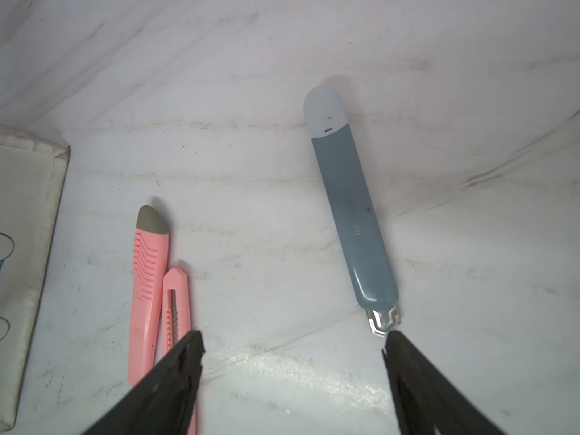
Am I, at my fingertips, closer than 20cm to the art knife?
1) Yes
2) No
1
